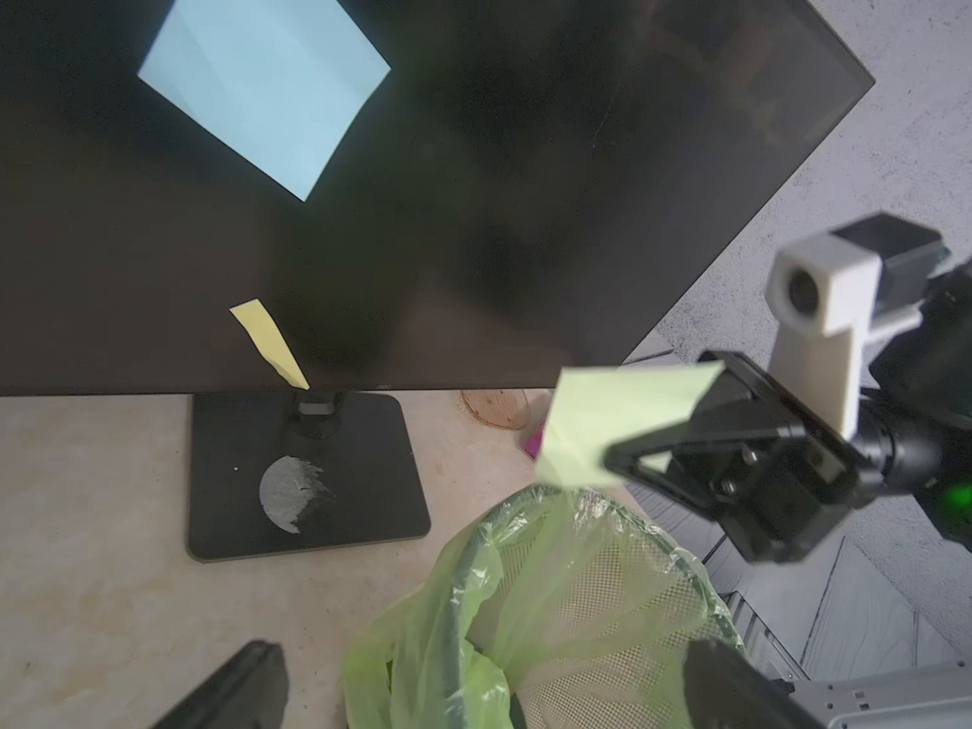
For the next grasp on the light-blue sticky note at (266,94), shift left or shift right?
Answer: left
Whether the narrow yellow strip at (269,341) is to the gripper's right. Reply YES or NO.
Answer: NO
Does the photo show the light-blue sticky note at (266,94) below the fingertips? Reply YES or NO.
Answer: NO
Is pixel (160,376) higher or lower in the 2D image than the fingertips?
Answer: higher
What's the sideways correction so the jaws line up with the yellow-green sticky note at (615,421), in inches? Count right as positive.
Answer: 2.8
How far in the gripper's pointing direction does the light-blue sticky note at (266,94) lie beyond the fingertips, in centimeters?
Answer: 17.8
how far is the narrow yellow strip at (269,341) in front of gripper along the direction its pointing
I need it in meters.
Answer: 0.236
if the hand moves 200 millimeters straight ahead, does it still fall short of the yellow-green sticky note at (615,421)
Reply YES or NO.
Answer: NO
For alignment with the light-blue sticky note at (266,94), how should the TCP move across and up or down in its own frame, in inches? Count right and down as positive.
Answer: (-3.7, -4.6)
